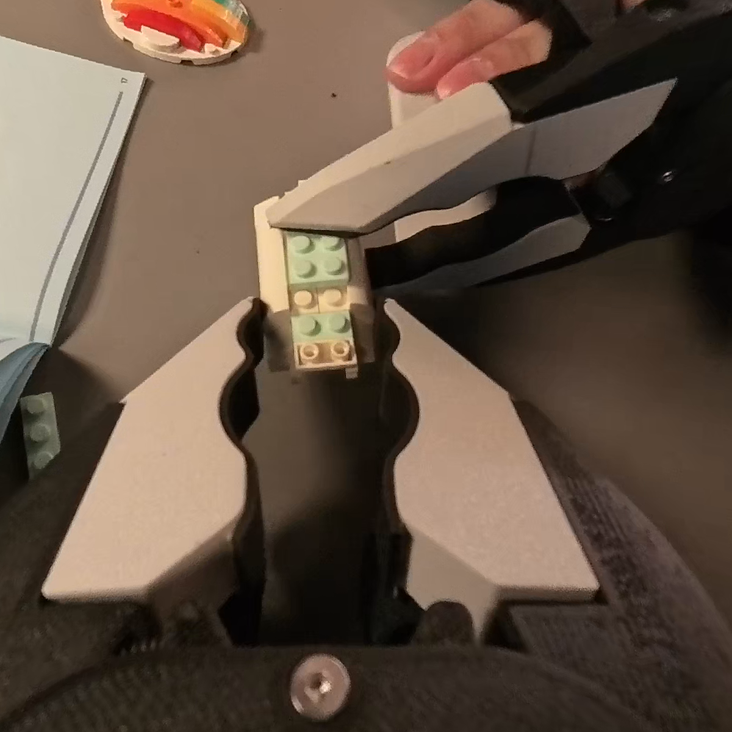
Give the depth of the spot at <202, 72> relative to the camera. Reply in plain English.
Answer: I'd estimate 8.1 inches.
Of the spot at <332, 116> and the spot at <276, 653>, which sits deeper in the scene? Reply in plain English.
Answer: That's the spot at <332, 116>.
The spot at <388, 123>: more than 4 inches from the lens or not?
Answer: yes
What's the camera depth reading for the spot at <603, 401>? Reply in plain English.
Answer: 8.1 inches or so.
